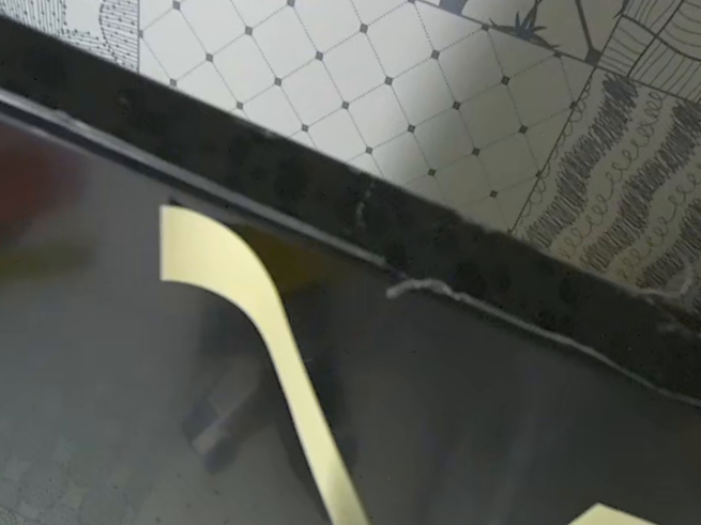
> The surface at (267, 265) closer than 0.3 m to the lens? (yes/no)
yes
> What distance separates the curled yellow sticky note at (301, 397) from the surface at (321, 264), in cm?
4.1 cm
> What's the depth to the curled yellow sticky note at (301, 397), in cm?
13.7 cm
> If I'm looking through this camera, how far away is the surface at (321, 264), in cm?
10.4 cm
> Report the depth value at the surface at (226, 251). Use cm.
10.9 cm
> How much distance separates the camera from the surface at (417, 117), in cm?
56.5 cm
